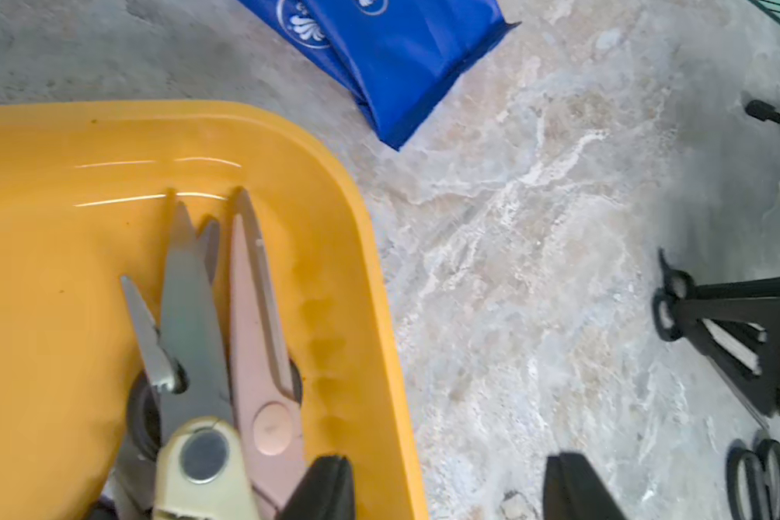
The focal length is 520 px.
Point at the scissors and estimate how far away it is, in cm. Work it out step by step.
Position in the image: (265, 377)
Opposite edges: (231, 359), (288, 355)
Span in the image = sqrt((288 - 231)^2 + (359 - 355)^2) = 57 px
Real span: about 2.2 cm
Depth = focal length * real span / span in the image = 520 * 2.2 / 57 = 20.1 cm
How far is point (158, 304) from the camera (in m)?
0.202
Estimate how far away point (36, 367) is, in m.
0.179
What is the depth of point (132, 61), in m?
0.215
